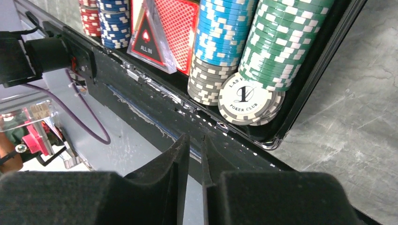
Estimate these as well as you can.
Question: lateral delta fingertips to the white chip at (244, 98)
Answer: Right by 3.7 cm

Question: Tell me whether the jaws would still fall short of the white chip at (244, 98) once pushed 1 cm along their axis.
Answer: Yes

